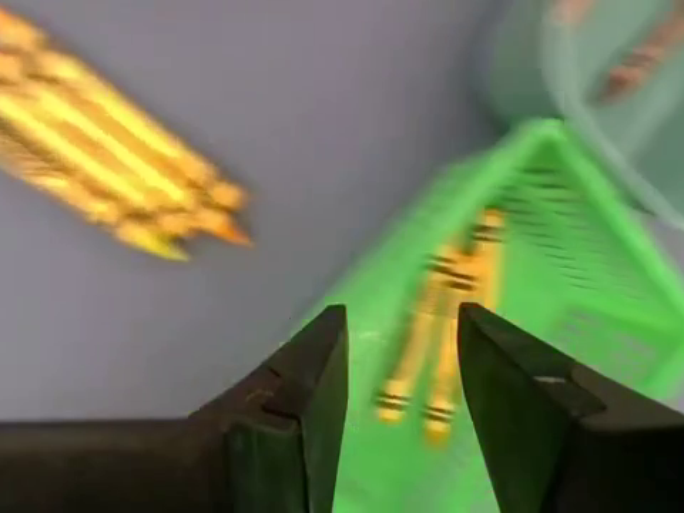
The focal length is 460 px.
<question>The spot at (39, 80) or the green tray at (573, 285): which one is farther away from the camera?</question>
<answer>The green tray at (573, 285).</answer>
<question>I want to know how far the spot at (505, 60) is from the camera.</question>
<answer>15.1 centimetres.</answer>
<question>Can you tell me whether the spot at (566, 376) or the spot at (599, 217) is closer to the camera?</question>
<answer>The spot at (566, 376).</answer>
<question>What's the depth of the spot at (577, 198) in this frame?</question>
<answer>14.4 centimetres.</answer>
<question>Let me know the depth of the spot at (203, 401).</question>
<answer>18.1 centimetres.</answer>
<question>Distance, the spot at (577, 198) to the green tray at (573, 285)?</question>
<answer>6.6 centimetres.</answer>
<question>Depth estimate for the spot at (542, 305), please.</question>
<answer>20.5 centimetres.</answer>
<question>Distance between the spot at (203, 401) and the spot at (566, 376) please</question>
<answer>14.7 centimetres.</answer>
